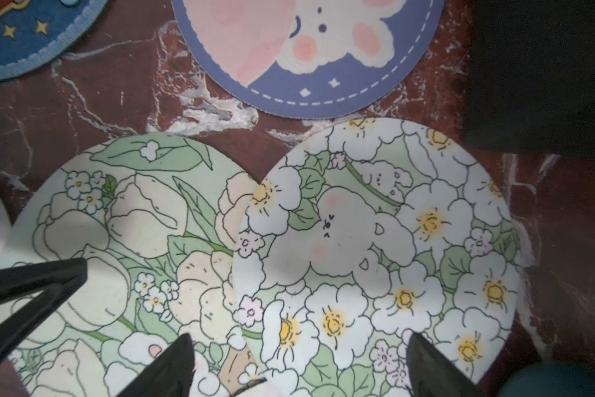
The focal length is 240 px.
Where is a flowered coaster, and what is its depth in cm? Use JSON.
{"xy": [376, 254], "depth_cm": 15.1}
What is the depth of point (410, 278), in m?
0.15
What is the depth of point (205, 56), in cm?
15.2
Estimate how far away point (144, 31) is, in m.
0.15
